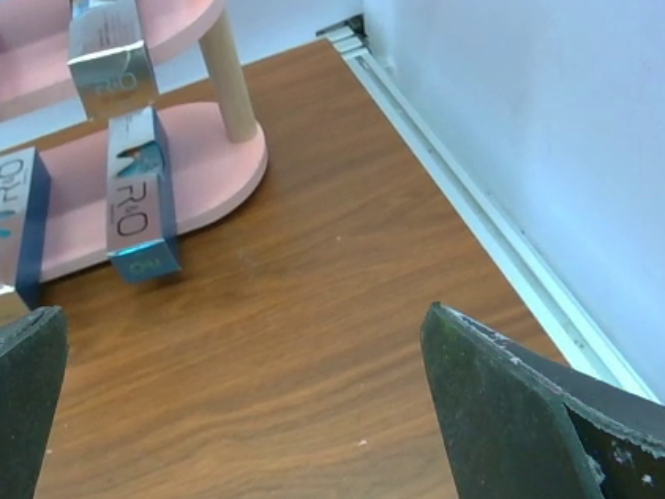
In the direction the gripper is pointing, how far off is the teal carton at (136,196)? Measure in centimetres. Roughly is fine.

Approx. 29cm

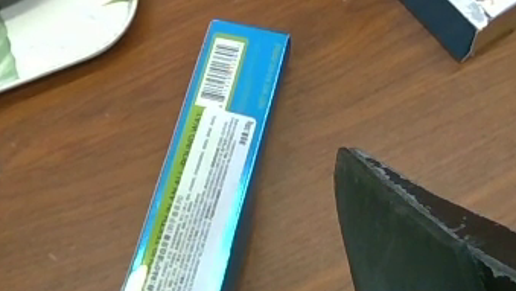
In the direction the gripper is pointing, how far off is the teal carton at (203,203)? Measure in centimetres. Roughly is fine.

Approx. 7cm

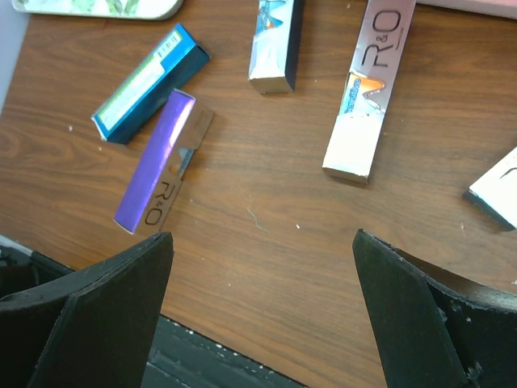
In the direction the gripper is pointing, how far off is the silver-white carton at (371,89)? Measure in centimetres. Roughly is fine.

Approx. 20cm

